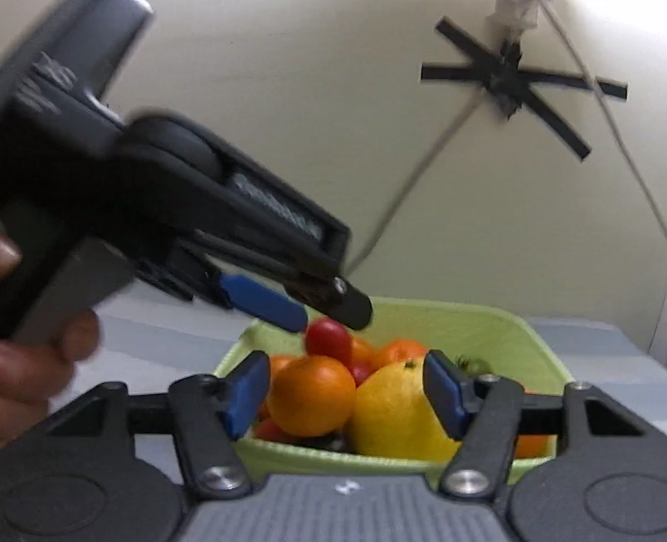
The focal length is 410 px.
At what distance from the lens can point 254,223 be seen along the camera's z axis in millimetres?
120

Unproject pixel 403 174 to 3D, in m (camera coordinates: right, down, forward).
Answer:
(0.070, -0.096, 0.409)

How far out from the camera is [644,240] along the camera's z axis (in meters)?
0.377

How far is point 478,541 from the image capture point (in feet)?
0.145

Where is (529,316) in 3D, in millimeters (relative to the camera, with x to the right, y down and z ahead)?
(214, 50, 424)

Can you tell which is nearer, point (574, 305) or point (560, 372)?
point (560, 372)

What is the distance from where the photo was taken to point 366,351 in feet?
0.857

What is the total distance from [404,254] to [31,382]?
1.224 ft

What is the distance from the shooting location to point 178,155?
0.095 meters

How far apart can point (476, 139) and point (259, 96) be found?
22.6cm

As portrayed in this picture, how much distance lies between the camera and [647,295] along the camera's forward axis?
0.392m

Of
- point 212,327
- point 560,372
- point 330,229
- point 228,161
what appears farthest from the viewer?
point 212,327

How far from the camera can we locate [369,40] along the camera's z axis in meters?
0.377

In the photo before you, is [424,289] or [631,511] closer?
[631,511]

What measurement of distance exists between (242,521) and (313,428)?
115mm

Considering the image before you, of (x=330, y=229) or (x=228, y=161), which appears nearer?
(x=228, y=161)

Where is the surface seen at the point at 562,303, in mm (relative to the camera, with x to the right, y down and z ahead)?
(251, 37, 414)

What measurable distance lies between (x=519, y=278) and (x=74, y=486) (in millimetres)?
436

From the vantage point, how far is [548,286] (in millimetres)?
412

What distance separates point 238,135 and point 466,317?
0.974 ft

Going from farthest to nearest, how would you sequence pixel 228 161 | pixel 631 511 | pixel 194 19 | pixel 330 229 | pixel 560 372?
pixel 194 19, pixel 560 372, pixel 330 229, pixel 228 161, pixel 631 511

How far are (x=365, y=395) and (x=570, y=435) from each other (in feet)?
0.365

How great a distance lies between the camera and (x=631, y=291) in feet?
1.296
